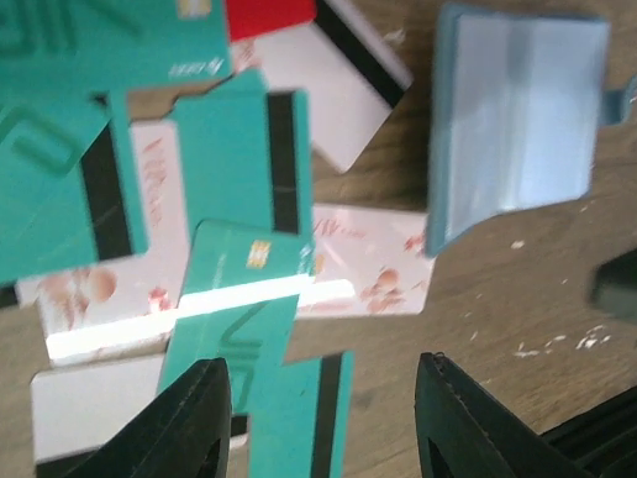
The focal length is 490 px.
> From the camera's view, would pushing the teal card at pixel (75, 1) on its right side make it slide toward the white-pink card at pixel (374, 269)?
(1) no
(2) yes
1
> With a depth crop keeping only points farther than some threshold, which of the white-pink card at pixel (374, 269) or the teal card at pixel (75, 1) could be kept while the other is removed?
(1) the white-pink card
(2) the teal card
1
> Splitting the image with a vertical line between the white-pink card at pixel (374, 269) and the teal card at pixel (75, 1), is the teal card at pixel (75, 1) in the right or left part?
(1) left
(2) right
1
